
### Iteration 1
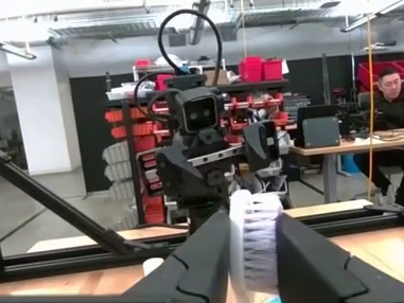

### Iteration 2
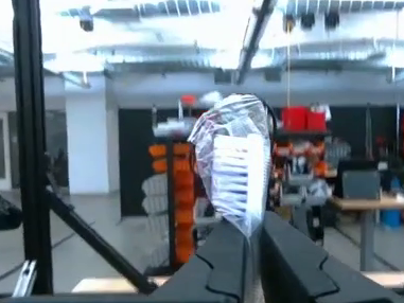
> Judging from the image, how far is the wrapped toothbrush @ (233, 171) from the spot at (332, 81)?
Roughly 5.06 m.
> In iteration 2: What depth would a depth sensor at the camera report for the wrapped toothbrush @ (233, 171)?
Roughly 0.10 m.
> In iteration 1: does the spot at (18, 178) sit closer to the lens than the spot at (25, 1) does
Yes.
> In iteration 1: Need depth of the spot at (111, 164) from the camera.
Roughly 2.53 m.
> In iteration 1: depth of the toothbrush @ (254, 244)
Roughly 0.09 m.
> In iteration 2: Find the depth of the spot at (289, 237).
Roughly 0.08 m.
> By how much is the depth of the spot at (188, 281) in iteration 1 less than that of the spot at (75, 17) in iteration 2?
3.89 m.
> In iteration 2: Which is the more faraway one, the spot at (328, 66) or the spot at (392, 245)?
The spot at (328, 66).
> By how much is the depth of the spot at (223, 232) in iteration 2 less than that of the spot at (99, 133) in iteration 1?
3.92 m.
